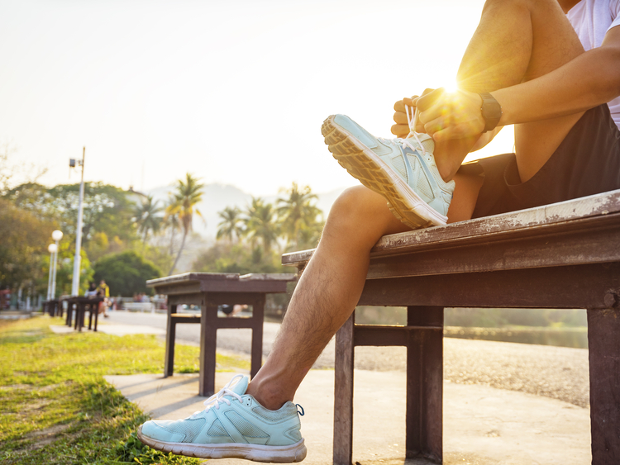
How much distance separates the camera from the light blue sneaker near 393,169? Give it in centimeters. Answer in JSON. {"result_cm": 117.3}
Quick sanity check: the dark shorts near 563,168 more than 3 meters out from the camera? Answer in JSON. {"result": false}
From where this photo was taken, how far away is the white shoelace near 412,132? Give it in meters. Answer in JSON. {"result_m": 1.305}
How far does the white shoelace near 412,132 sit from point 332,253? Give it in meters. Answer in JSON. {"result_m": 0.295}
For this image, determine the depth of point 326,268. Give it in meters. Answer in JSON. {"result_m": 1.316}
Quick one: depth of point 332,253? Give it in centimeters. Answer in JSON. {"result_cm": 132.4}
